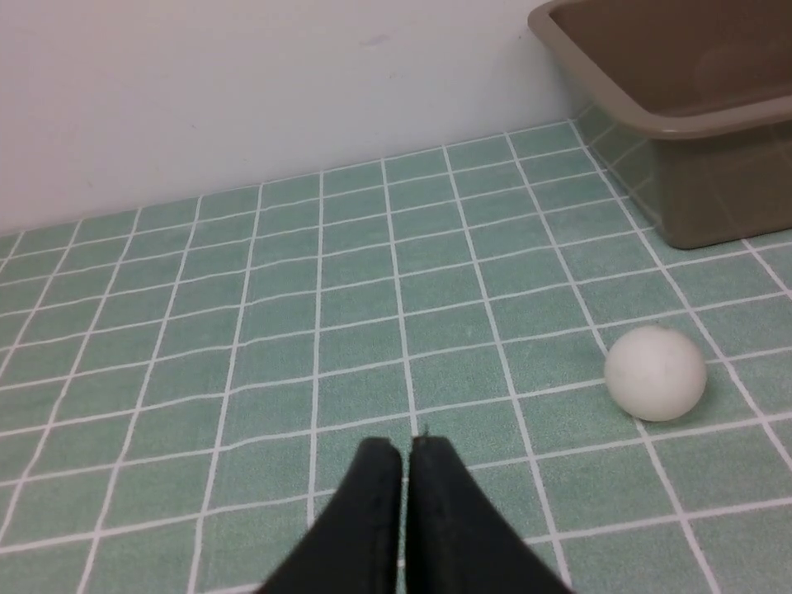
distance from camera to the white ball at (653,361): 30.3 cm
the white ball at (653,361) est. width: 3.9 cm
